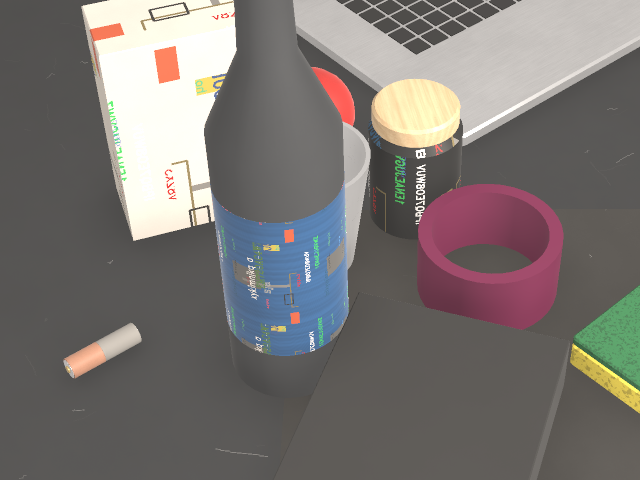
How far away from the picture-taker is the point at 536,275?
818 millimetres

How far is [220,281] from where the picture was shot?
891mm

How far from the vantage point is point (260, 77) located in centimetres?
66.8

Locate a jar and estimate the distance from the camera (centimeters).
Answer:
(412, 152), 85.3 centimeters

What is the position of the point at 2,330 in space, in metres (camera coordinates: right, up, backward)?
(-0.210, -0.060, -0.866)

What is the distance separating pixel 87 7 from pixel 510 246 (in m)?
0.33

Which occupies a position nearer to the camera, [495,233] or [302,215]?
[302,215]

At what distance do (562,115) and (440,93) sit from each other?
17.4cm

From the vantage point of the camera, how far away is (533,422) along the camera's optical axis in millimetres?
741

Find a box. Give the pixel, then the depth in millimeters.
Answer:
(160, 102), 849 millimeters

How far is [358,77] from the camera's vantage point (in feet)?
3.43

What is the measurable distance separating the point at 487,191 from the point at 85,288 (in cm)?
28.0

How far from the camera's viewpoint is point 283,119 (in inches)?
26.62

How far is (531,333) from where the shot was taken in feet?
2.59

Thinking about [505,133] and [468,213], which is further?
[505,133]

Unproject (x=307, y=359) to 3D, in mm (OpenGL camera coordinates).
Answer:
(-8, -72, -793)

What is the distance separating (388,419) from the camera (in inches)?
29.37

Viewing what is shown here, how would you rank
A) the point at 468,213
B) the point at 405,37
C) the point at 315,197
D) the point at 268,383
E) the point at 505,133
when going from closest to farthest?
the point at 315,197 < the point at 268,383 < the point at 468,213 < the point at 505,133 < the point at 405,37

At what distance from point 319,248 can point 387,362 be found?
89 mm
